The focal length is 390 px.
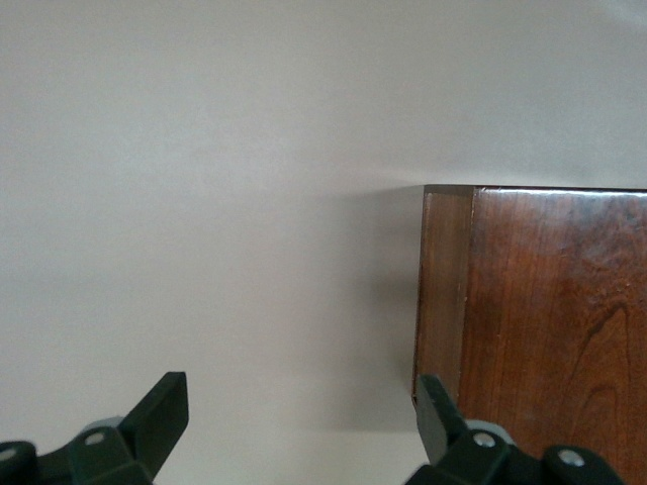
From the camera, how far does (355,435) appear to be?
2.163 feet

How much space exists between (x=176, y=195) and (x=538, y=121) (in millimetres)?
555

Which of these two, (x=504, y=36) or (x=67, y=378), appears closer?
(x=504, y=36)

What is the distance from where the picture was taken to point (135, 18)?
564 millimetres

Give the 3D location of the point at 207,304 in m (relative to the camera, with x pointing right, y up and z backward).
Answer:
(-0.191, -0.093, -0.628)

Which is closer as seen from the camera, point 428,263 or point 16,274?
point 428,263

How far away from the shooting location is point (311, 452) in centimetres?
66.5

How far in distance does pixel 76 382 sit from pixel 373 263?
0.535 m

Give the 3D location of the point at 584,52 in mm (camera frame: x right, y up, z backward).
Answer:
(371, 280, -559)

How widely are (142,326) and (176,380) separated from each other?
1.829 ft

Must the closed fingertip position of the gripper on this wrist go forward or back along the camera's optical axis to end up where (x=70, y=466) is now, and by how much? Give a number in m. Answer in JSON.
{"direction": "back", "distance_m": 0.065}

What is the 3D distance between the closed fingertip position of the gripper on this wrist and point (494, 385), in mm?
322

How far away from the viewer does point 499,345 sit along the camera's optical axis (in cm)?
40.4

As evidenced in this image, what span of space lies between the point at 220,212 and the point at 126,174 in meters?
0.155

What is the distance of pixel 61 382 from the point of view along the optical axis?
65.3 cm

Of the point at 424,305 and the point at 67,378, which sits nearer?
the point at 424,305

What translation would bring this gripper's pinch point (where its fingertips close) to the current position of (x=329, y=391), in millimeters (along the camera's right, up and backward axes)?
(14, -177, -483)

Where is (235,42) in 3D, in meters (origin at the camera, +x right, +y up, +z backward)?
(-0.133, 0.297, -0.566)

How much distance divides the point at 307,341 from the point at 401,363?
0.517 feet

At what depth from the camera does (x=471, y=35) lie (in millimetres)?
558

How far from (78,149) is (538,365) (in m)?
0.686

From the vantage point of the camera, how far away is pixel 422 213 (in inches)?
23.56

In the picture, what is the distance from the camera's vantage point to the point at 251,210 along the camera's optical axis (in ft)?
1.980

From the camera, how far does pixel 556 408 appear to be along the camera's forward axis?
0.414m

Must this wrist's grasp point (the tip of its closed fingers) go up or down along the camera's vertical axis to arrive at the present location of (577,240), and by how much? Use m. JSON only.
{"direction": "up", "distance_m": 0.068}
